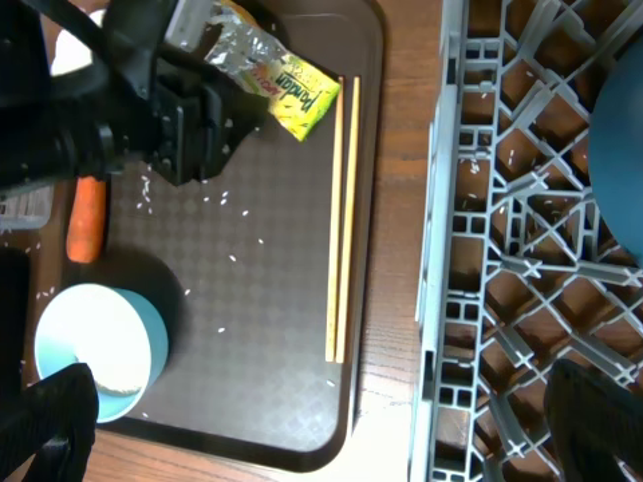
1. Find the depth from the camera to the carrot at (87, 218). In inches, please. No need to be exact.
16 inches.
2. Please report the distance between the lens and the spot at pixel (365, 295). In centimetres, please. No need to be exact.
37 centimetres.
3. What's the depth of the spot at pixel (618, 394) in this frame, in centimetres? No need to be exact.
8 centimetres.
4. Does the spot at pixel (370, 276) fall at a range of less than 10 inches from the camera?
No.
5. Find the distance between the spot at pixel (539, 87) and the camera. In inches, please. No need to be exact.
12 inches.
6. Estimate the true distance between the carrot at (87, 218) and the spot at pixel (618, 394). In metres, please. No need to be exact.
0.43 metres.
